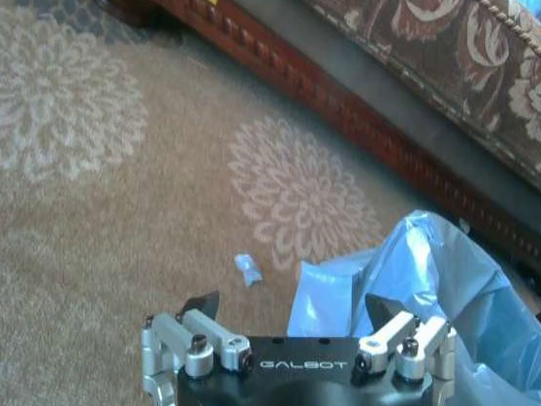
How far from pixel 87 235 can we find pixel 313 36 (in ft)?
1.815

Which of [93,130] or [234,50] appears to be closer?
[93,130]

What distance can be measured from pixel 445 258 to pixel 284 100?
651mm

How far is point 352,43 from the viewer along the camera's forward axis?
72.0 centimetres

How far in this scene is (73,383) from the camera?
340 millimetres

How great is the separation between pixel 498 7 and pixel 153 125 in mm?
719

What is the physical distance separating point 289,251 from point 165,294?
9.84 inches

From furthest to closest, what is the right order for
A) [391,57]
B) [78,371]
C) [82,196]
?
1. [391,57]
2. [82,196]
3. [78,371]

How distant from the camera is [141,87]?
641 mm

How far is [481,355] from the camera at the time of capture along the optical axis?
381 mm

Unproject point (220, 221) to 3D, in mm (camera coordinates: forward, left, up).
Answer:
(562, 88, -24)

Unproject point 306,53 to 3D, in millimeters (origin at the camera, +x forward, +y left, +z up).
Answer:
(745, -87, 267)

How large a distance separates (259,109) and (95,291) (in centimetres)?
54.2

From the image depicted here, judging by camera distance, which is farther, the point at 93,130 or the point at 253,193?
the point at 253,193

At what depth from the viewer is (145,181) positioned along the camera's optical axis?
1.726 ft

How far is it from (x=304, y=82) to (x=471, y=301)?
51.9cm

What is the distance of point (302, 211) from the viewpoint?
0.700 meters

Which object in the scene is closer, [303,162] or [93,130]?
[93,130]

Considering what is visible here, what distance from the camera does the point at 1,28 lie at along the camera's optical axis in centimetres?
53.9

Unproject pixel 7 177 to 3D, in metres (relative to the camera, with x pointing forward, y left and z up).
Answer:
(0.416, 0.342, 0.025)

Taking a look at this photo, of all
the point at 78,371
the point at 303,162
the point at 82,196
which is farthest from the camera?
the point at 303,162

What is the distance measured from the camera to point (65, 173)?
460mm

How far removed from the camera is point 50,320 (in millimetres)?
360
